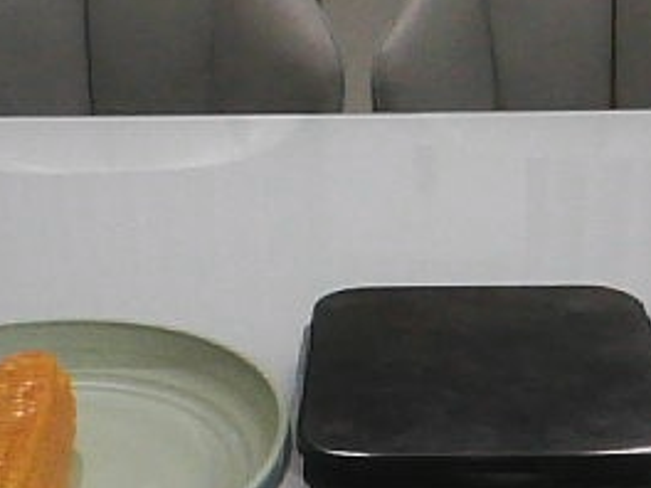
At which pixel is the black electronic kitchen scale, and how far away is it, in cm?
(482, 457), 39.7 cm
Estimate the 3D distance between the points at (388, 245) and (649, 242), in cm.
14.9
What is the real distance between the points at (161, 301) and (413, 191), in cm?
22.5
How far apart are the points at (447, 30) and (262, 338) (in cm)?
65.9
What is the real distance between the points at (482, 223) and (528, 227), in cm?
3.0
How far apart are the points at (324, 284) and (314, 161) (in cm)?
23.0
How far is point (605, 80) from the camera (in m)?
1.223
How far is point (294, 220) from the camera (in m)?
0.739
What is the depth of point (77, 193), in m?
0.787
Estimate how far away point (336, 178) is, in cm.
82.0
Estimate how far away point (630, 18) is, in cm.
121.9
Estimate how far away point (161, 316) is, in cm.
60.6
